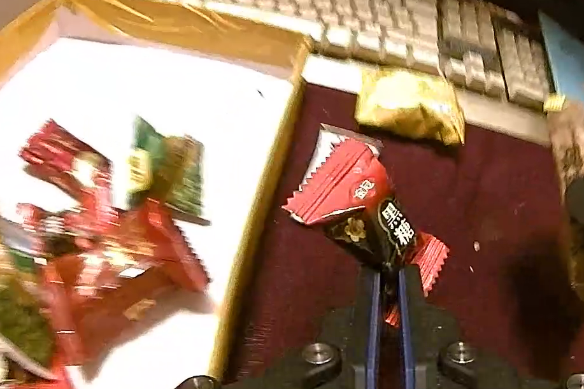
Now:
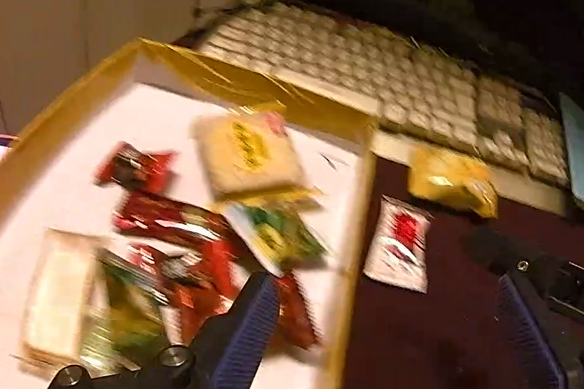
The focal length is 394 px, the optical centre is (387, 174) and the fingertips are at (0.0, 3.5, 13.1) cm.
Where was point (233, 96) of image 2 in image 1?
[154, 34]
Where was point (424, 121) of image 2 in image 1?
[375, 42]
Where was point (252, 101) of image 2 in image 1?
[174, 37]
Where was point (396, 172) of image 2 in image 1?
[341, 100]
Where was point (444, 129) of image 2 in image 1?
[400, 50]
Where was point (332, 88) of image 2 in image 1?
[265, 15]
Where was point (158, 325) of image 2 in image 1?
[10, 278]
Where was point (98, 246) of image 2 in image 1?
out of view
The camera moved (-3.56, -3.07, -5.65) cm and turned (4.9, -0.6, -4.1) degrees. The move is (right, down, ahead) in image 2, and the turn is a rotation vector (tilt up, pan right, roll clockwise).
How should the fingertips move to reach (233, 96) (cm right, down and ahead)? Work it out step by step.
In image 1: (154, 34)
Lens distortion: too large to triangulate
Depth ≈ 31.8 cm
Right of the camera ≈ -13.4 cm
Down from the camera ≈ -6.7 cm
From the fingertips = (right, down, depth) - fingertips = (-13.4, -6.7, 31.8) - (0.0, 3.5, 13.1) = (-13.4, -10.2, 18.7) cm
If I closed now, would that point be between the fingertips? no
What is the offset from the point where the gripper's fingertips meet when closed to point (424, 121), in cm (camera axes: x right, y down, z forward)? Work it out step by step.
In image 1: (375, 42)
Lens distortion: too large to triangulate
Depth ≈ 37.6 cm
Right of the camera = (x - centre x) · depth / focal length = (424 - 387) · 37.6 / 394 = 3.5 cm
Down from the camera = (y - centre y) · depth / focal length = (121 - 174) · 37.6 / 394 = -5.1 cm
From the fingertips = (right, down, depth) - fingertips = (3.5, -5.1, 37.6) - (0.0, 3.5, 13.1) = (3.5, -8.6, 24.5) cm
If I closed now, would that point be between the fingertips? no
